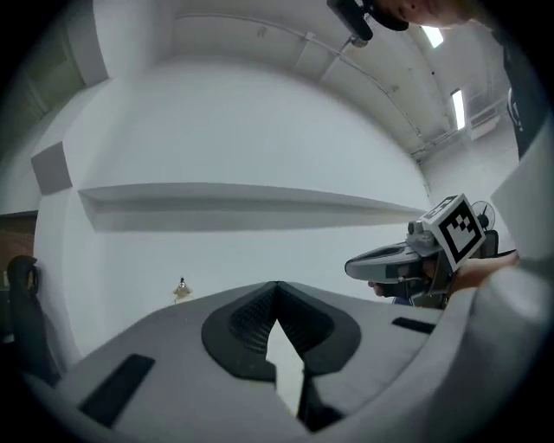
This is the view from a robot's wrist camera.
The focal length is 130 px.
<question>which of the spot at (377, 154) and the spot at (229, 244) does the camera see from farther away</question>
<answer>the spot at (377, 154)</answer>
<question>Give me the depth of the spot at (191, 241). Use centimetres.</question>
<answer>46.3 cm</answer>
<question>Quick check: how far is the spot at (191, 241) from the spot at (323, 215), in centimetres?</question>
<answer>66.4 cm</answer>
<question>please estimate depth for the spot at (323, 215)
Use centimetres.</question>
<answer>71.7 cm</answer>
<question>distance from camera to the spot at (306, 266), in centimetres?</question>
<answer>60.9 cm</answer>
<question>Quick one: depth of the spot at (251, 126), in centimetres?</question>
<answer>51.5 cm</answer>
